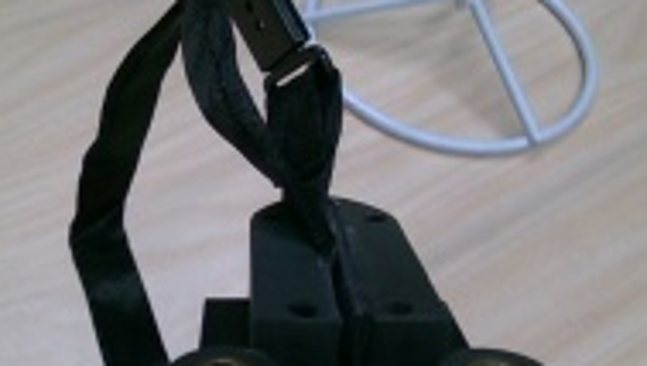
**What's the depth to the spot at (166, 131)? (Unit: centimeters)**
30.5 centimeters

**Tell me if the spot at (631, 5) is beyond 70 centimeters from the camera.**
No

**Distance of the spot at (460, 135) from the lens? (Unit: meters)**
0.330 meters

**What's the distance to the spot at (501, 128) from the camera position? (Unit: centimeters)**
33.7 centimeters

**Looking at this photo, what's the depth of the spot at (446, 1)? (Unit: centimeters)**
38.6 centimeters

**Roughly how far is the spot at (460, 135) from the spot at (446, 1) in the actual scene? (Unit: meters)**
0.089 meters

